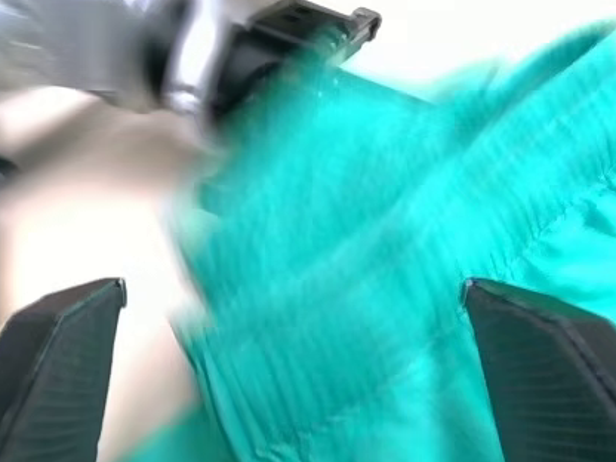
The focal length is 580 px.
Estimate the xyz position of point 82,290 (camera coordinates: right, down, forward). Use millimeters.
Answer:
(-37, 10, 92)

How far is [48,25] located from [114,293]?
15.9cm

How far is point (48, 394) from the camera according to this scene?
6.4cm

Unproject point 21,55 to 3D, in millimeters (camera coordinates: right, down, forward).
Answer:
(-110, -68, 217)

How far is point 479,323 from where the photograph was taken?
3.96 inches

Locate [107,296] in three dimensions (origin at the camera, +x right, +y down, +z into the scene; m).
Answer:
(-0.033, 0.011, 0.094)

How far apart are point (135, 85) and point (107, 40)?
20 millimetres

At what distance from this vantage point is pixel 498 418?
0.303 feet

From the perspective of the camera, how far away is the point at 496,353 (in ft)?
0.303

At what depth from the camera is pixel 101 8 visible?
212 millimetres

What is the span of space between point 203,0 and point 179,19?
0.013 metres

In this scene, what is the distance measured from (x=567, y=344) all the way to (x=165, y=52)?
0.639 ft

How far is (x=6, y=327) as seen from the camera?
0.073 m

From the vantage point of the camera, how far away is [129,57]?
224 mm

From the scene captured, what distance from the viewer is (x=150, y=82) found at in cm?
23.1

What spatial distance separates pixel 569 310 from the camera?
0.265 ft
